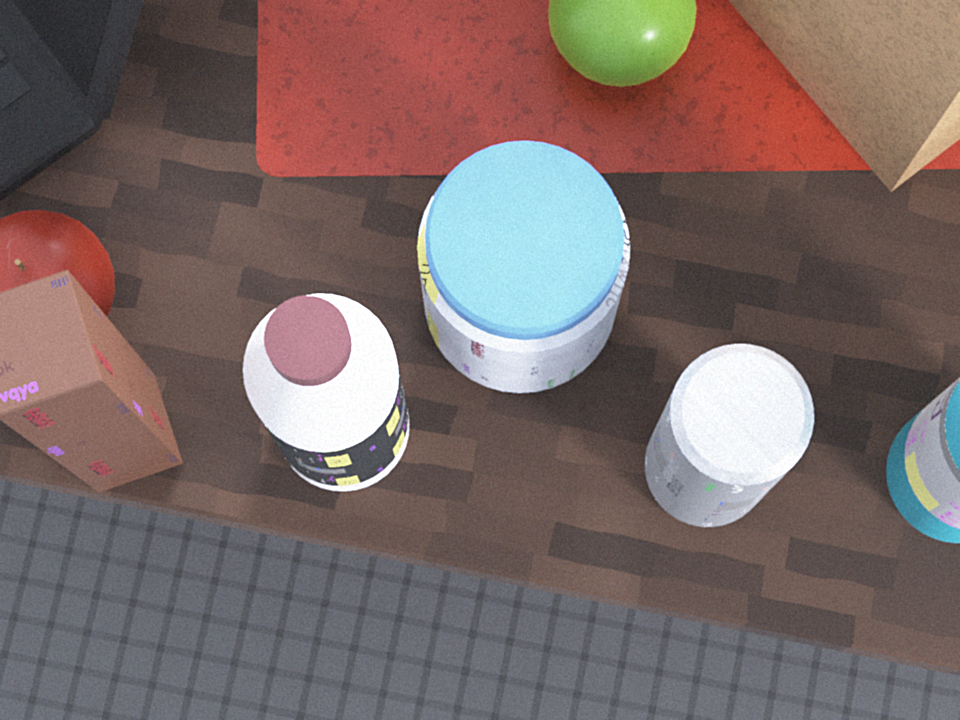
Which is the more distant of the spot at [247, 427] and the can seen at [728, 434]? Return JSON.
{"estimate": "spot at [247, 427]"}

how much farther is the spot at [863, 99] compared to the bottle seen at [328, 390]
Answer in meters. Return JSON.
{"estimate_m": 0.132}

So how far is the jar seen at [522, 265] from the box seen at [79, 386], in meters? Return JSON.
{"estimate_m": 0.182}

Give an estimate of the distance between the bottle seen at [328, 390] and the can seen at [728, 434]. Answer in meters. Return JSON.
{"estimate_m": 0.147}

